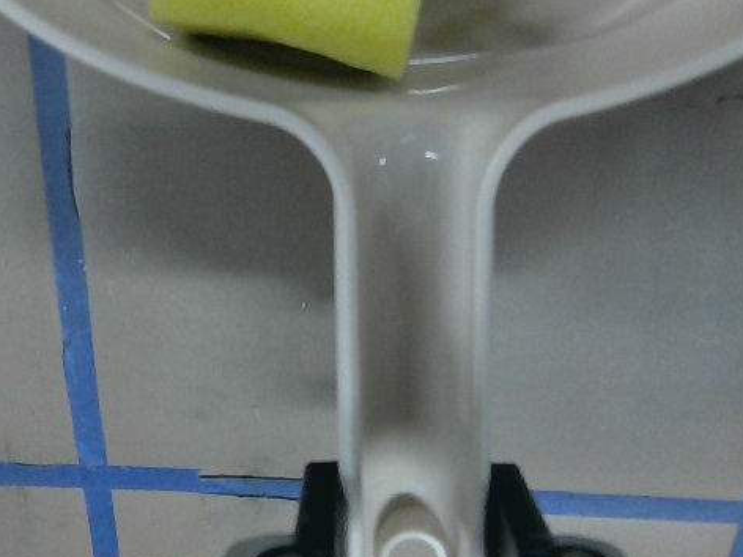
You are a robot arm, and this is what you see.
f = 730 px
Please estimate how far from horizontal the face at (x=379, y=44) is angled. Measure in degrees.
32 degrees
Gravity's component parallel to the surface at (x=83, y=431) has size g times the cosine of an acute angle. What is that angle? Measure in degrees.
90 degrees
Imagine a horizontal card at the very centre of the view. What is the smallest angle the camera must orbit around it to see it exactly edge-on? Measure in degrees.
77 degrees
